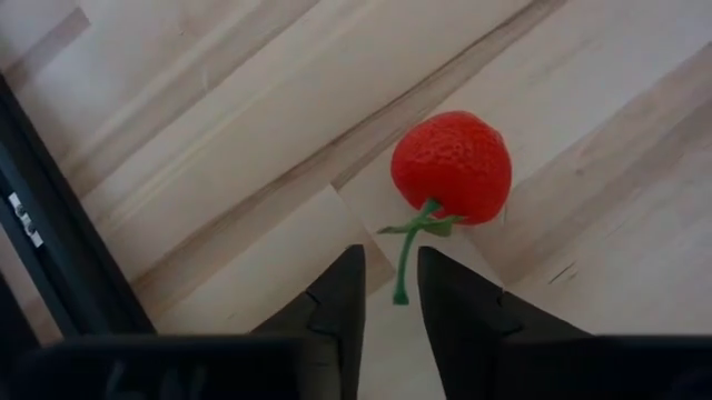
Input: Give me the side offset to the red strawberry, measured from the fingertips. Report lengths in m.
Output: right: 0.019
Input: find the forward offset of the red strawberry from the fingertips along the gripper's pointing direction
Report lengths in m.
Output: 0.014
Input: How far is the red strawberry from the tool's pointing line, up or down, in the wrist camera image, in m?
Output: up: 0.028
